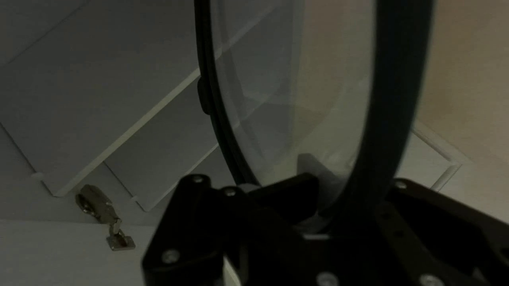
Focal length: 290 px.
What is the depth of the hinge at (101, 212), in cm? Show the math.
Actual size: about 11.1 cm
Edges: (82, 187), (130, 249)
Apparent size = sqrt((130 - 82)^2 + (249 - 187)^2) = 78 px
Distance = focal length * actual size / apparent size = 290 * 11.1 / 78 = 41.3 cm
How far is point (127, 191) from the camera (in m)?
0.59
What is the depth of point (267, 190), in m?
0.12
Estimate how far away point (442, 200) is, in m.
0.11
